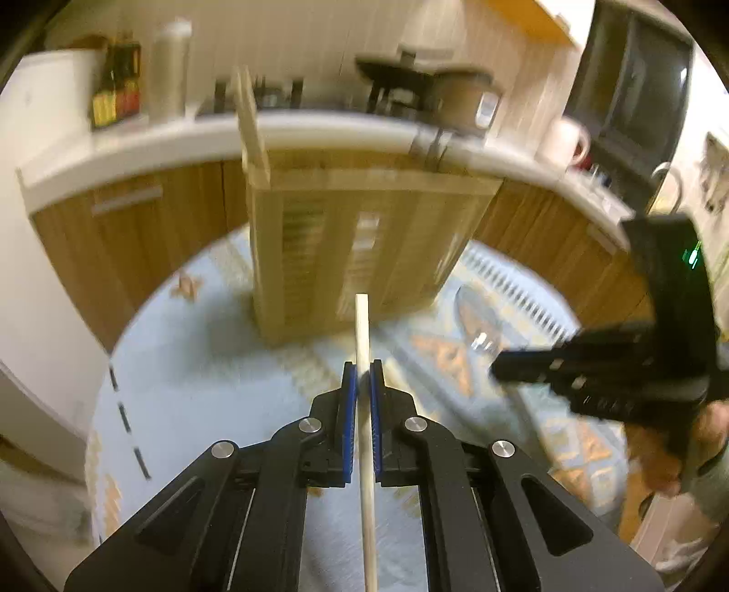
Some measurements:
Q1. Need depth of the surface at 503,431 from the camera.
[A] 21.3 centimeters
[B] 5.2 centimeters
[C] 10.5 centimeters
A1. A

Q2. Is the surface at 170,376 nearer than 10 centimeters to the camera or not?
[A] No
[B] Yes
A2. A

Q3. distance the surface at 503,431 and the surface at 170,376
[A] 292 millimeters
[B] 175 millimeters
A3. A

